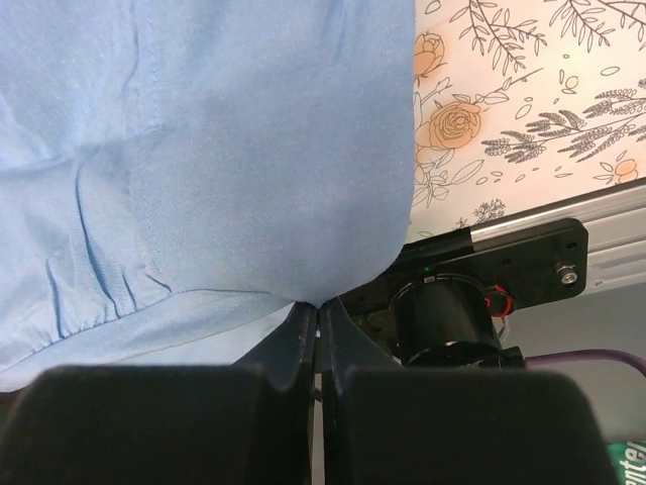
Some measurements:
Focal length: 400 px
In this image, the depth of the surface at <517, 89> is roughly 7.5 in.
The surface at <154, 256> has a depth from the camera of 9.1 in.
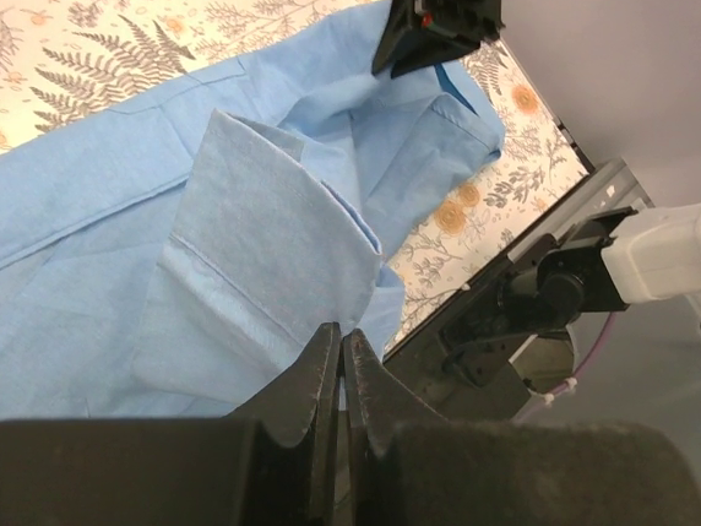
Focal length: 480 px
In this image, the depth of the surface at <184, 274> is roughly 7.5 in.
The surface at <329, 61> has a depth from the camera of 18.4 in.
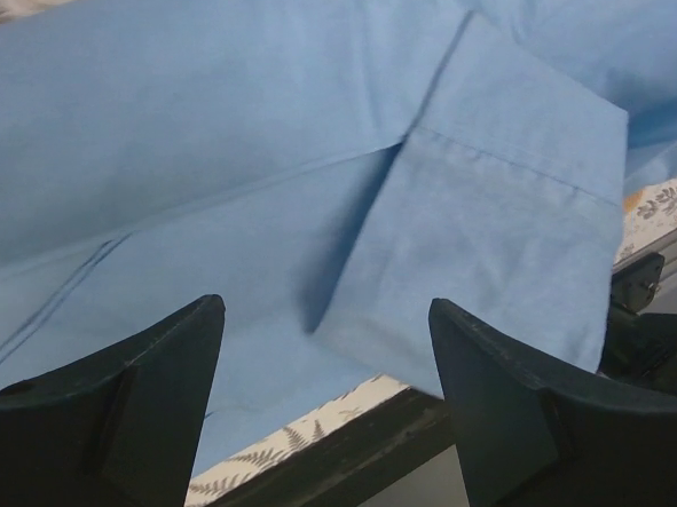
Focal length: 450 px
In this image, the depth of the surface at <108, 321> is roughly 7.9 in.
The surface at <597, 271> has a depth from the camera of 8.6 in.
